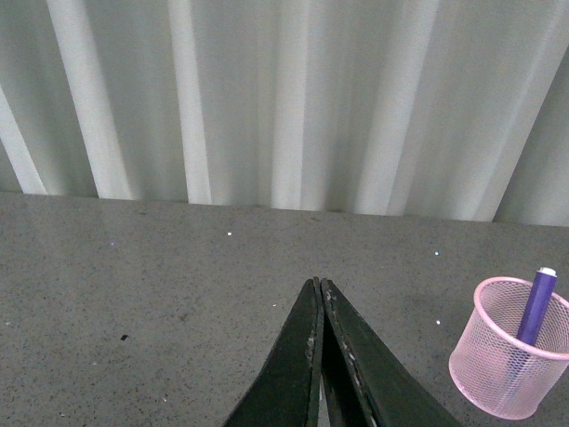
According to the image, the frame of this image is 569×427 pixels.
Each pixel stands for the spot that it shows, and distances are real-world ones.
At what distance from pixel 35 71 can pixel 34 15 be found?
0.251 ft

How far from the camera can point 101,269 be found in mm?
483

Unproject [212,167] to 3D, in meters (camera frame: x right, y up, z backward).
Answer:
(-0.115, 0.073, -0.593)

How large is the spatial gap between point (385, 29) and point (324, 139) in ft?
0.554

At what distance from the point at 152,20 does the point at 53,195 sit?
13.66 inches

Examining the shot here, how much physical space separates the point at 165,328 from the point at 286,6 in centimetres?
41.9

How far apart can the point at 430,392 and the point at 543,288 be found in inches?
5.55

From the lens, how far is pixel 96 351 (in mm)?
375

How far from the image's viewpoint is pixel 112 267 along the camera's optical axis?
1.601ft

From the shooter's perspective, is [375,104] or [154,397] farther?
[375,104]

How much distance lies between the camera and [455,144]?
0.610m

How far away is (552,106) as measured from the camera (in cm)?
57.6

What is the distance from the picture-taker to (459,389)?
1.182 ft

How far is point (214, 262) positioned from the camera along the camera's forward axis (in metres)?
0.508

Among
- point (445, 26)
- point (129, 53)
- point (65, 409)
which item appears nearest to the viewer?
point (65, 409)

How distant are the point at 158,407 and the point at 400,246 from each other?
1.283 feet

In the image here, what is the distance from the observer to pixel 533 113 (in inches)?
21.35

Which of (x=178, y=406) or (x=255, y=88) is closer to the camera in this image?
(x=178, y=406)

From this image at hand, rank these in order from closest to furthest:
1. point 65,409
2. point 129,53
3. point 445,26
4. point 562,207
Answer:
point 65,409, point 445,26, point 129,53, point 562,207

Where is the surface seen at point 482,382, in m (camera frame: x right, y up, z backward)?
(0.179, -0.153, -0.334)

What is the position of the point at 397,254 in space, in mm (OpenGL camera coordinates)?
(165, -60, -545)

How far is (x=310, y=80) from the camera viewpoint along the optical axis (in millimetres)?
507
